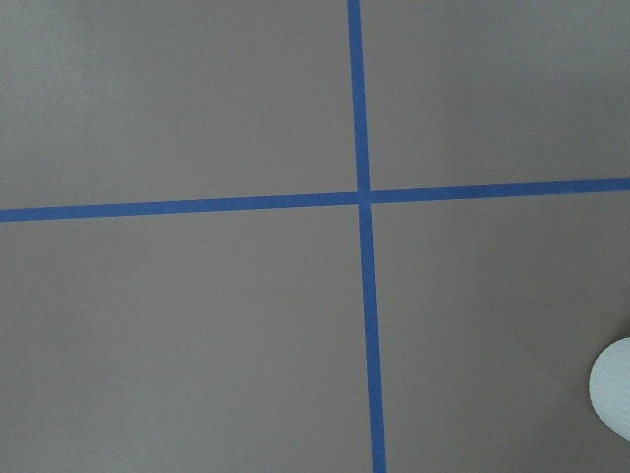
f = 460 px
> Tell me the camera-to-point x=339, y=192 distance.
About 35.6 centimeters.
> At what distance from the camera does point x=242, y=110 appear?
About 36.1 centimeters.
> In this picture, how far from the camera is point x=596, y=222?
About 35.1 centimeters.
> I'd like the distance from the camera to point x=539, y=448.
About 34.3 centimeters.
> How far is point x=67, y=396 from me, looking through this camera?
About 35.4 centimeters.
